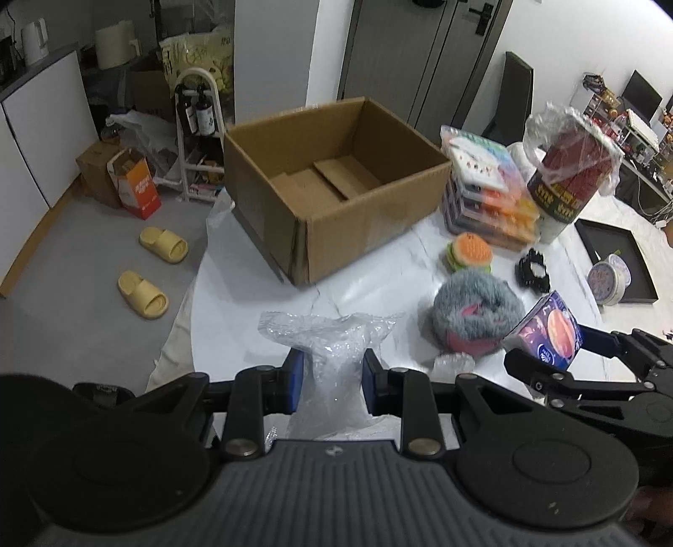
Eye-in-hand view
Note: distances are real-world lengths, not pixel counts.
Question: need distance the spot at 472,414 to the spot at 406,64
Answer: 1868 mm

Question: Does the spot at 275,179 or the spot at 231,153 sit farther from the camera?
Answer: the spot at 275,179

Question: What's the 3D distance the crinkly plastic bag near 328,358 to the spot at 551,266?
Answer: 429 mm

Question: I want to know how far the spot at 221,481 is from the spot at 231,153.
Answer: 298 mm

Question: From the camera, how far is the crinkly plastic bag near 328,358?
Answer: 138 mm

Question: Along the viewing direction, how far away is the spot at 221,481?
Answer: 49 mm

